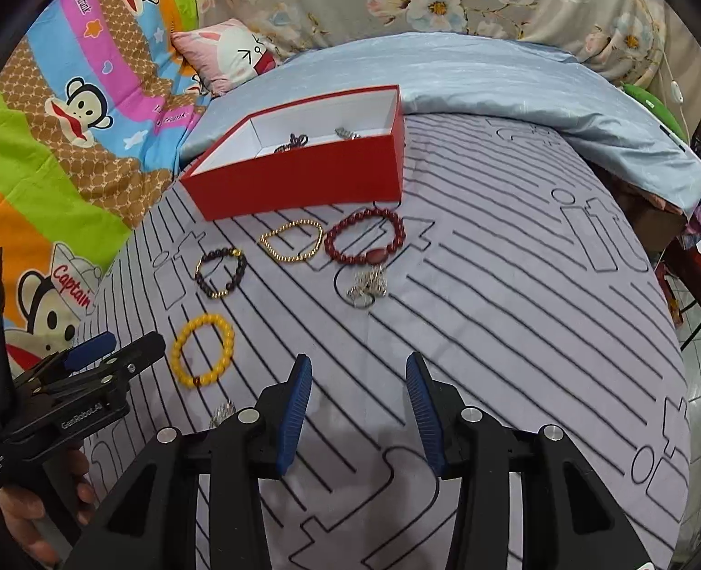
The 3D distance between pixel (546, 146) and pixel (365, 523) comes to 16.6 inches.
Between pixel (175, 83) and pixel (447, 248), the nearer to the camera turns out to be pixel (447, 248).
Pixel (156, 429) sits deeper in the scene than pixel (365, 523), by 2.1 inches.
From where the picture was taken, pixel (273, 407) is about 3.4 inches away.
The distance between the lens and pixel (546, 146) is 10.6 inches.
